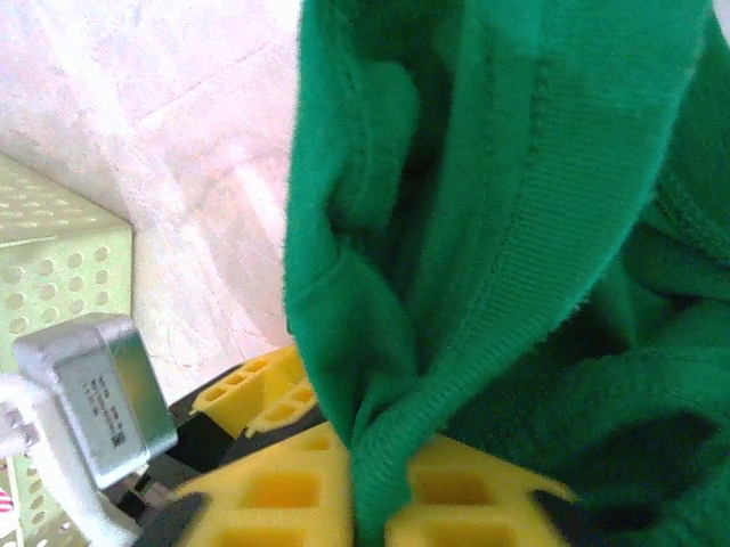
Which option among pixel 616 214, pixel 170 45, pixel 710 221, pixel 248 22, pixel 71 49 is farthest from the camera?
pixel 71 49

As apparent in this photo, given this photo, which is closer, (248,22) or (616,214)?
(616,214)

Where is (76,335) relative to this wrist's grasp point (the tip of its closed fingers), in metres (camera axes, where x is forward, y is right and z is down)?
(0.026, -0.077, -0.019)

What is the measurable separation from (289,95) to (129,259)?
0.156 metres

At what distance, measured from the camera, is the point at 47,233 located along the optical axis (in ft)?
0.762

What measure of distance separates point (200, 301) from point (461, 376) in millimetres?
228

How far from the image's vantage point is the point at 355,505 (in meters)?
0.062

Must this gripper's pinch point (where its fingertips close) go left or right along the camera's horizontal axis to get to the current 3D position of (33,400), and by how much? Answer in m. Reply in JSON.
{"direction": "left", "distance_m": 0.083}

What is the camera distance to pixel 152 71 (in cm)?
23.7

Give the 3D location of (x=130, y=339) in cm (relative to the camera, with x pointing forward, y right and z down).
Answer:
(12.8, -6.6, 1.8)

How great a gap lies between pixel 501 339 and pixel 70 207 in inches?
11.39

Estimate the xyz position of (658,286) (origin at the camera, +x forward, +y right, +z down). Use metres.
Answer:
(0.119, 0.080, 0.003)

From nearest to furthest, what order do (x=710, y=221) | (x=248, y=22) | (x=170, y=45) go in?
1. (x=710, y=221)
2. (x=248, y=22)
3. (x=170, y=45)

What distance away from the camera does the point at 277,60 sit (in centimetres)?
19.7

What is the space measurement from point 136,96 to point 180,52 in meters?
0.044

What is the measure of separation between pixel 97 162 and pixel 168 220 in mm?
70

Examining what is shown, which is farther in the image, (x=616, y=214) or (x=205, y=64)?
(x=205, y=64)

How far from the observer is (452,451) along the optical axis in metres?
0.075

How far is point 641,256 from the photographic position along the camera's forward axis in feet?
0.392

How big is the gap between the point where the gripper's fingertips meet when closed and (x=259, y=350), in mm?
166

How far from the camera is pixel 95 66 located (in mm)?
260

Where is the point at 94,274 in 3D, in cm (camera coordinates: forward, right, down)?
(26.2, -15.6, -0.1)

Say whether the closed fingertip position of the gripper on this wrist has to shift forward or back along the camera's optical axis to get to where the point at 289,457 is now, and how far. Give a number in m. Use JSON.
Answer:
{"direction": "back", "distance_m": 0.019}

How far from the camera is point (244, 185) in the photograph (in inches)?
8.83

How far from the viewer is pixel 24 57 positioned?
293 mm

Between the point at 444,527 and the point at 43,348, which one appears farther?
the point at 43,348

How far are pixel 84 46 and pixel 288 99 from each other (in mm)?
153
